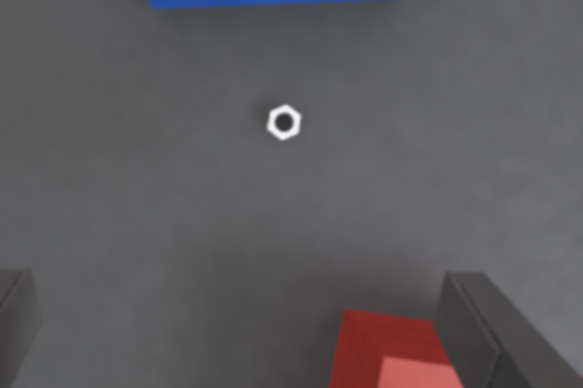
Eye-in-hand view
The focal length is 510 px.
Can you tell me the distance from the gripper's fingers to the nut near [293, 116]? 74 mm.
